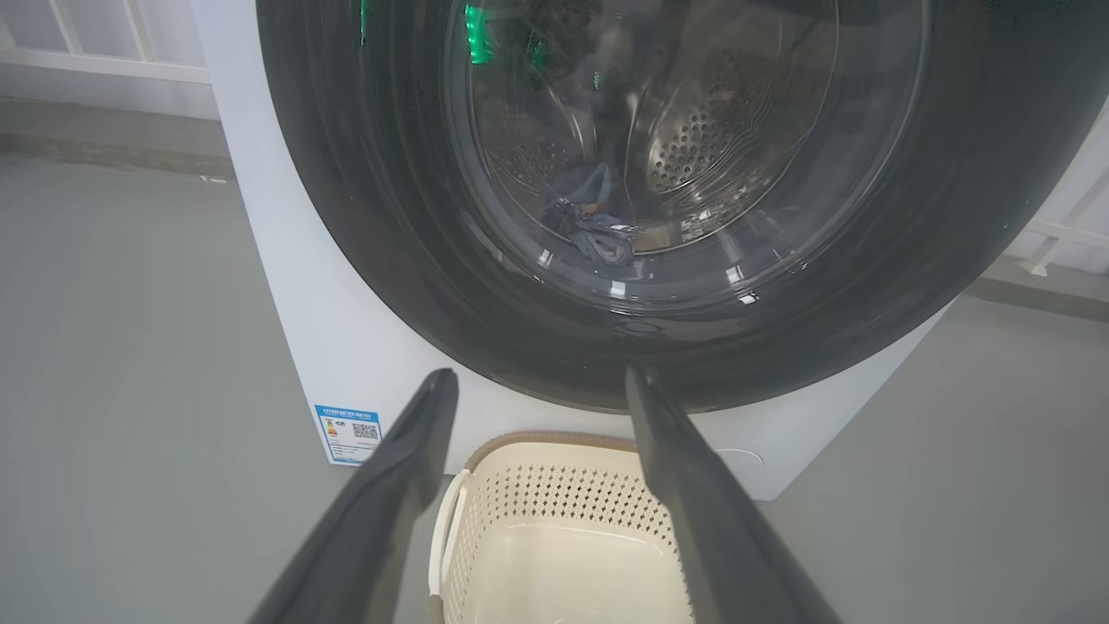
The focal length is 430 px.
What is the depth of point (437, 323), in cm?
31.6
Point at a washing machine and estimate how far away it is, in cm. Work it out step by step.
Position in the image: (483, 167)
Edge pixels: (258, 249), (1002, 249)
Apparent span = 1002 - 258 = 744 px
True span: about 52.0 cm
Depth = focal length * true span / apparent span = 430 * 52.0 / 744 = 30.1 cm
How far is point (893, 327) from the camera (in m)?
0.303
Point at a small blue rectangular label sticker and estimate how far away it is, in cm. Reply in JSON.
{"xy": [352, 427], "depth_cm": 44.4}
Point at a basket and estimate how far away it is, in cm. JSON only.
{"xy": [552, 538], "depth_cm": 48.4}
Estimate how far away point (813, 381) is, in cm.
33.7
